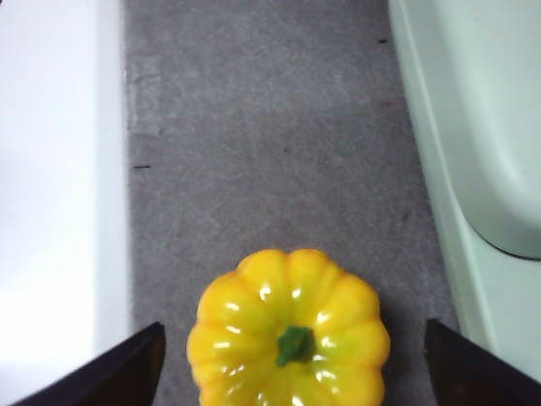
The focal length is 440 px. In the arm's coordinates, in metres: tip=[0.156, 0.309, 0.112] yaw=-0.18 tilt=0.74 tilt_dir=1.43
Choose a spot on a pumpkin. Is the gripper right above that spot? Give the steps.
Pumpkin: pixel (289, 352)
Spot straight below the gripper: (298, 348)
Gap right in the picture ≈ -0.003 m
Gap up in the picture ≈ -0.002 m
Picture right, in the arm's axes = (cos(yaw), sin(yaw)) = (cos(-0.18), sin(-0.18)) = (0.984, -0.179)
Picture up, in the arm's axes = (-sin(yaw), cos(yaw)) = (0.179, 0.984)
Move = gap right · picture right + gap up · picture up = -0.003 · (0.984, -0.179) + (-0.002) · (0.179, 0.984) = (-0.003, -0.001) m
Goal = tip + move = (0.156, 0.309) + (-0.003, -0.001) = (0.153, 0.308) m
Distance to move = √((-0.003)² + (-0.001)²) = 0.003 m
Lined up (within 0.02 m)? 0.003 < 0.02, so yes
